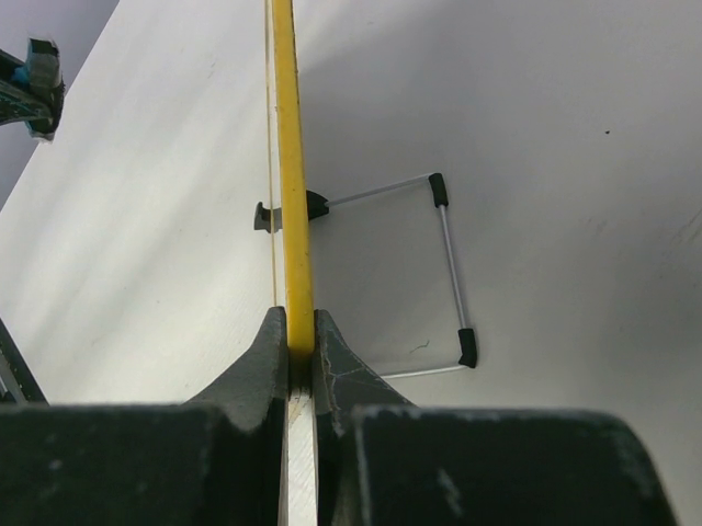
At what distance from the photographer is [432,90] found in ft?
1.341

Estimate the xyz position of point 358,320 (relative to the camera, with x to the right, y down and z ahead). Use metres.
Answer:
(0.005, 0.046, 0.379)

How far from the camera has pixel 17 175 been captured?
805 mm

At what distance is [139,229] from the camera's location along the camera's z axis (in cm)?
54.2

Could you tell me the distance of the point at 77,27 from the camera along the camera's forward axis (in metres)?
0.777

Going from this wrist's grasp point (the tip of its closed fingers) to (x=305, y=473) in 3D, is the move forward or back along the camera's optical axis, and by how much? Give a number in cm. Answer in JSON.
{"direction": "back", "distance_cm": 4.1}

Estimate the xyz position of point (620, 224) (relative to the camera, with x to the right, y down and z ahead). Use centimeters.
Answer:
(16.9, -2.5, 31.6)

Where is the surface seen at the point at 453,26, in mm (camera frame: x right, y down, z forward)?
(88, -204, 419)

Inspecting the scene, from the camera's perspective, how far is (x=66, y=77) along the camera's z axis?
0.793 meters

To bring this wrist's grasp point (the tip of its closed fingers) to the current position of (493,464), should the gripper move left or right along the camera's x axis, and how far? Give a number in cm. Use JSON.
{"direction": "right", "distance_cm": 2.5}

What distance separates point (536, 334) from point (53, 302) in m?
0.576

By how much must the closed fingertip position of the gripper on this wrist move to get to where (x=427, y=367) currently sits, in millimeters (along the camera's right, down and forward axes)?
(69, 57, 196)

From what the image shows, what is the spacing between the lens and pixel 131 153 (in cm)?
59.5

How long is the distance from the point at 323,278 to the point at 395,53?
0.717ft

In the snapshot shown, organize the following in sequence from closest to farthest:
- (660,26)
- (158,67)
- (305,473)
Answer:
(305,473) < (660,26) < (158,67)

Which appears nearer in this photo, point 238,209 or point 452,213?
point 452,213

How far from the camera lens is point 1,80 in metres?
0.297

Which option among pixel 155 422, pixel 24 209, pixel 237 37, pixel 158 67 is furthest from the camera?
pixel 24 209

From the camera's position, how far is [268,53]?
51.6 cm

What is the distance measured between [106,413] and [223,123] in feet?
1.750

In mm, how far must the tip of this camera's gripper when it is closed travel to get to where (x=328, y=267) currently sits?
257

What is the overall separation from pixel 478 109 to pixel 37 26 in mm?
758

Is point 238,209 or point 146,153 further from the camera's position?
point 146,153

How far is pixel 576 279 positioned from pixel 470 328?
0.074 meters

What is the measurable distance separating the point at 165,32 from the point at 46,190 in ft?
0.965

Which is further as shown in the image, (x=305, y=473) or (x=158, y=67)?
(x=158, y=67)

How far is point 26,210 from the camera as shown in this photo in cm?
68.8
